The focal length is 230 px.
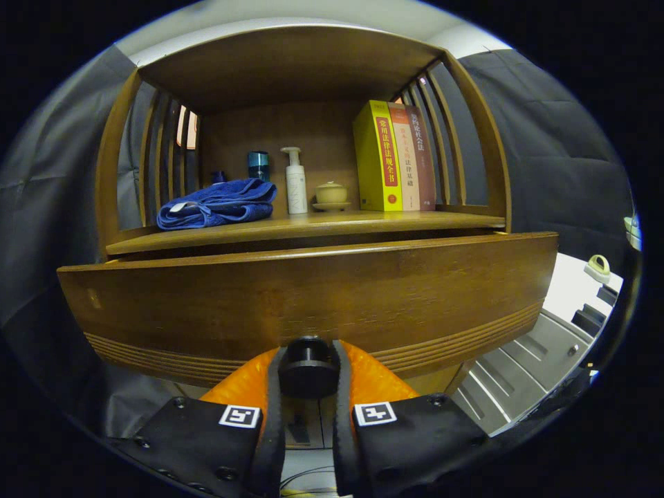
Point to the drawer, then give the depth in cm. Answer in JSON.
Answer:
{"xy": [305, 297], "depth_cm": 14.1}

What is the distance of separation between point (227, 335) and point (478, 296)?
207 mm

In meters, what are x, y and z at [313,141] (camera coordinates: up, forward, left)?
(0.382, 0.627, 0.049)

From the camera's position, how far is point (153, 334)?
131 millimetres

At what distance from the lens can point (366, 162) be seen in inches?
21.65

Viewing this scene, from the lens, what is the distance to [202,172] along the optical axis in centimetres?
59.5

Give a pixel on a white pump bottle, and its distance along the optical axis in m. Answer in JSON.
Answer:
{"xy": [295, 181], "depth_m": 0.596}

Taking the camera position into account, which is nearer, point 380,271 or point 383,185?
point 380,271

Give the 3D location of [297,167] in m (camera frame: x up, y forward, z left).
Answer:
(0.260, 0.588, 0.091)

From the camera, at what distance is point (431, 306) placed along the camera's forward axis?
157 mm

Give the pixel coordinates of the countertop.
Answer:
(305, 228)

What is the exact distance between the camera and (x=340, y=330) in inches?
5.86

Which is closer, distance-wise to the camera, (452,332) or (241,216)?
(452,332)

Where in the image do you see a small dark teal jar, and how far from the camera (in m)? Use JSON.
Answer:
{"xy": [258, 166], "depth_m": 0.555}

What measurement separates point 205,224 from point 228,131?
0.496 metres

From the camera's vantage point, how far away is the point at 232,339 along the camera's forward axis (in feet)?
0.457

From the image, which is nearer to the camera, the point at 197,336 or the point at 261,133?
the point at 197,336

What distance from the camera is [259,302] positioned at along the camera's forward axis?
137 millimetres

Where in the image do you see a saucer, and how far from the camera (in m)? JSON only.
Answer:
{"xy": [331, 207], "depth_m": 0.576}

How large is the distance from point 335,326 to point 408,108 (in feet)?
1.848

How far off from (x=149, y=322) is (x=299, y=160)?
0.632 meters

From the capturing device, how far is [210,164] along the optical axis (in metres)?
0.598

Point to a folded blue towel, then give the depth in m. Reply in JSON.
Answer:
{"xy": [217, 205], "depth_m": 0.336}
